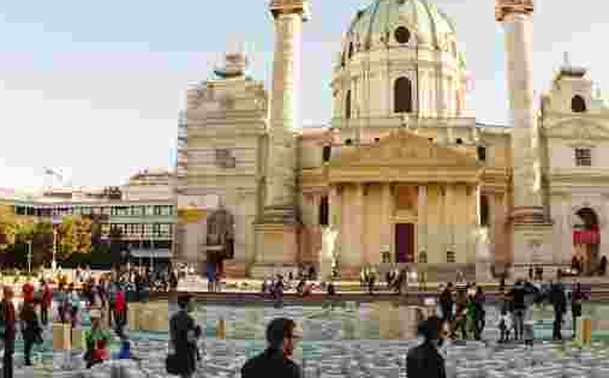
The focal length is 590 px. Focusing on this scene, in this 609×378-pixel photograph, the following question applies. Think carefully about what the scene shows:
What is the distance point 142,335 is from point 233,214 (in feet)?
106

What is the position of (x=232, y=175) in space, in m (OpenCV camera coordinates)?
(-5.91, -0.98, 52.75)

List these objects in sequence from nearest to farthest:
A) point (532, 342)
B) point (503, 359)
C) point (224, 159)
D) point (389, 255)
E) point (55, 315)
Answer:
point (503, 359) → point (532, 342) → point (55, 315) → point (389, 255) → point (224, 159)

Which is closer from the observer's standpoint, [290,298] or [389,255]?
[290,298]

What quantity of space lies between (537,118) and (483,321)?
39494mm

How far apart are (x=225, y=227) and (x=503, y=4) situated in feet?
98.4

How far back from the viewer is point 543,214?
44438 millimetres

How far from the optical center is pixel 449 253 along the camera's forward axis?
4559cm

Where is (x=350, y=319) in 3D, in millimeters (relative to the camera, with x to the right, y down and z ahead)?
(1454, 4115, 18156)

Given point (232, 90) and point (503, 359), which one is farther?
point (232, 90)

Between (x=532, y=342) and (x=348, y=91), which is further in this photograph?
(x=348, y=91)

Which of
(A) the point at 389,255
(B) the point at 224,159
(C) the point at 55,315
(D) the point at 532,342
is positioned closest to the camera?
(D) the point at 532,342

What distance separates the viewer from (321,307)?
2769 centimetres

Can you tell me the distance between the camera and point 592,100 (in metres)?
50.9

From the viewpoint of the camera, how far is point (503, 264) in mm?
46271

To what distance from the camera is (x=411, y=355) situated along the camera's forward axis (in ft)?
16.1

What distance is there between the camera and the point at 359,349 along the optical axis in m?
15.0

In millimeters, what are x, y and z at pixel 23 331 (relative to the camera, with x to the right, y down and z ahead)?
(-5699, 3003, 12930)

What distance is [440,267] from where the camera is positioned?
4278 centimetres

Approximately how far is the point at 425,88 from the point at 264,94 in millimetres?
15329

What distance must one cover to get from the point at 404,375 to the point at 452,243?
122 feet

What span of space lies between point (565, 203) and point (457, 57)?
21343mm

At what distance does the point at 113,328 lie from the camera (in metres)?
21.8
